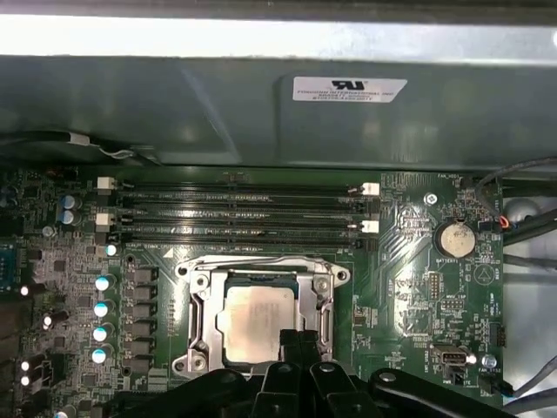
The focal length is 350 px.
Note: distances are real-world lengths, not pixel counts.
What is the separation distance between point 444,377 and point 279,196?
0.472 ft

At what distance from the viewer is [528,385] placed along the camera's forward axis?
166 mm

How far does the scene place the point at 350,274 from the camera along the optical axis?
0.20 metres

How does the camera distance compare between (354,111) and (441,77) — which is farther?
(354,111)

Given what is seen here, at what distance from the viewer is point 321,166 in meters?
0.20

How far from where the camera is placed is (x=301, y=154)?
180 millimetres

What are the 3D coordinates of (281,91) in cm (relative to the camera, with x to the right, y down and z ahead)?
(0.1, -3.5, 10.0)

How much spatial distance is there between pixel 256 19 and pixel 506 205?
0.22m

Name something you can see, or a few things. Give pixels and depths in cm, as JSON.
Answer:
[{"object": "cpu cover", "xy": [262, 282], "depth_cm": 19.9}]

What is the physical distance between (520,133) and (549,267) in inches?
5.32

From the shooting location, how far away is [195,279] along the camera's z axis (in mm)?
198

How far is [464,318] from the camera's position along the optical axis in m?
0.20

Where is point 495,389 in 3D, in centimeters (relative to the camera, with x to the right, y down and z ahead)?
(12.2, 9.9, 19.0)

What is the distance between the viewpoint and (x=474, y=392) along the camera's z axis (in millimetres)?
200

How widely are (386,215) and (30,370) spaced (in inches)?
8.76

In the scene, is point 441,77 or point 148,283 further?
point 148,283

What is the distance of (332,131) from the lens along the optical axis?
13.9 centimetres

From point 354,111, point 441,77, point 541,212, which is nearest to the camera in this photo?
point 441,77
